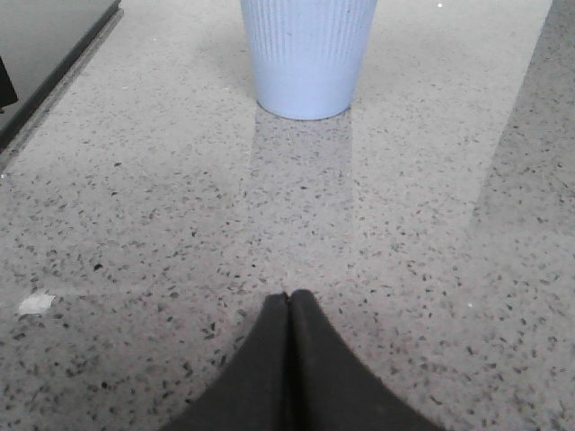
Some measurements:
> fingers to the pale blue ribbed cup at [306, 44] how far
~146 mm.
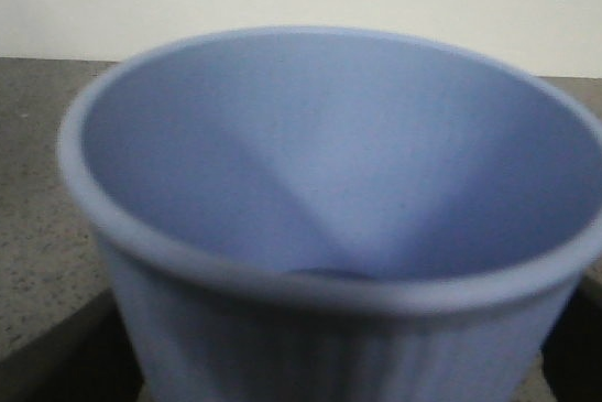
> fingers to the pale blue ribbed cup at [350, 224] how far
~20 mm.
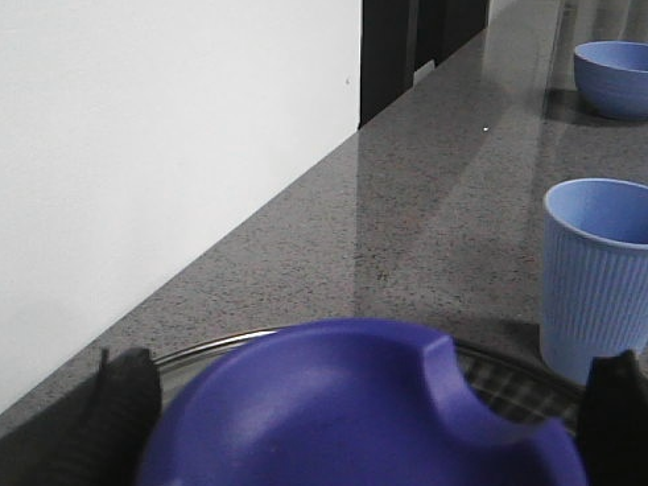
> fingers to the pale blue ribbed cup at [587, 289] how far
~265 mm.
